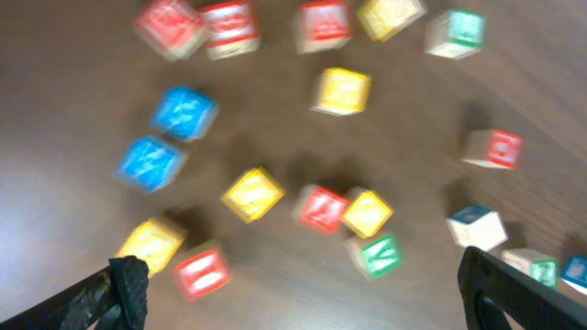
Query: camera to the block at (255, 192) distance pls
Result: About 23.6 cm
Query: camera to the red-lettered cube at (170, 23) distance pls
Result: About 21.9 cm
Query: Work out how much the end effector should move sideways and vertically to point at the red-lettered cube at (170, 23).
Result: 9.1 cm left / 7.0 cm up
Query: right shift needed to reach the block at (255, 192)?
Result: No
